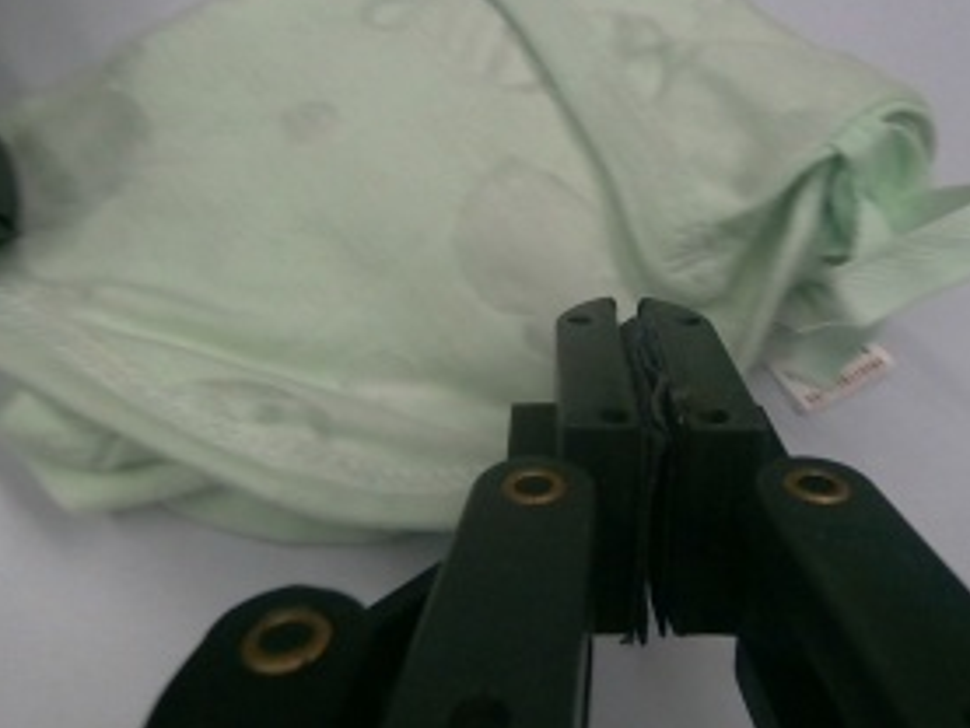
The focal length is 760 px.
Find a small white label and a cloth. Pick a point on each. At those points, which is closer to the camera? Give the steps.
Small white label: pixel (835, 372), depth ≈ 12.5 cm
Cloth: pixel (400, 211), depth ≈ 9.5 cm
Compare the depths: 9.5 < 12.5
Closer: cloth
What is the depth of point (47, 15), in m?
0.14
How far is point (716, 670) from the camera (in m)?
0.10
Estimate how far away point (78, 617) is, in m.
0.09
